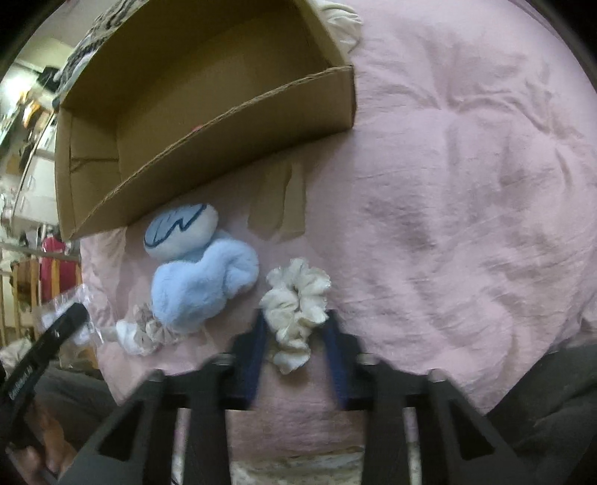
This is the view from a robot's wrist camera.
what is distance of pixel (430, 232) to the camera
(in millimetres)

108 mm

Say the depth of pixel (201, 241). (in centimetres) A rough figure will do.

13 cm

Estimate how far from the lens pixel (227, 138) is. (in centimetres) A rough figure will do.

11 cm

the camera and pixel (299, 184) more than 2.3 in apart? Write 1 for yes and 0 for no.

1

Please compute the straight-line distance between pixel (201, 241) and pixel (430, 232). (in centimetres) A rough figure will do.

13 cm

